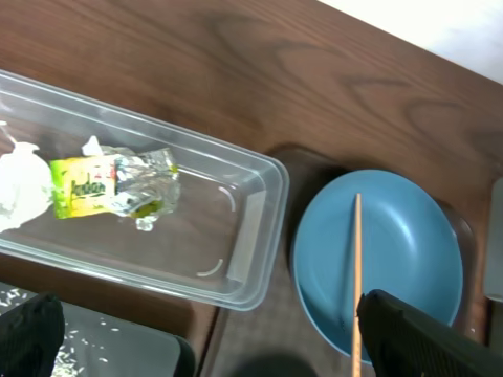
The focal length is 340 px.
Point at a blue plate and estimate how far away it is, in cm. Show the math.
Location: (412, 263)
Opposite edges: (295, 280), (453, 232)
Apparent size = √((453 - 295)² + (280 - 232)²) = 165 px
Real size ≈ 18.9 cm
Depth = focal length × real size / apparent size = 340 × 18.9 / 165 = 38.9 cm
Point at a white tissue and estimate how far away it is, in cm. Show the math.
Location: (19, 200)
Opposite edges: (0, 231), (36, 155)
Apparent size = √((36 - 0)² + (231 - 155)²) = 84 px
Real size ≈ 7.6 cm
Depth = focal length × real size / apparent size = 340 × 7.6 / 84 = 30.8 cm
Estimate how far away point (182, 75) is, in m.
0.41
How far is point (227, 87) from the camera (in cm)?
41.5
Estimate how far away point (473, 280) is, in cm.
43.2
